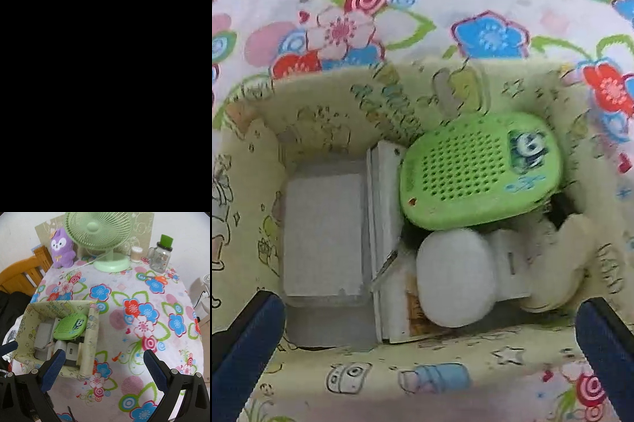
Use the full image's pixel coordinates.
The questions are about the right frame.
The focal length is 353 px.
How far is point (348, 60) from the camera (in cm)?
30.0
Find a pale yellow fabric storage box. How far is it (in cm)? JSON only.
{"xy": [425, 361], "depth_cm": 13.8}
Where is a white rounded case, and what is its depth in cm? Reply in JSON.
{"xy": [453, 279], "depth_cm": 17.9}
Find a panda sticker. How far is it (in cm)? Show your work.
Pixel: (530, 151)
Endpoints: (510, 153), (547, 150)
Size in pixels = √((547 - 510)² + (153 - 150)²) = 37 px
Physical size ≈ 2.0 cm
Depth = focal length × physical size / size in pixels = 353 × 2.0 / 37 = 19.1 cm
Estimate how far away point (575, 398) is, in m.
0.205
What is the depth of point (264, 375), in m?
0.125
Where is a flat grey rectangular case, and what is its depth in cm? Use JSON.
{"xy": [324, 230], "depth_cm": 20.7}
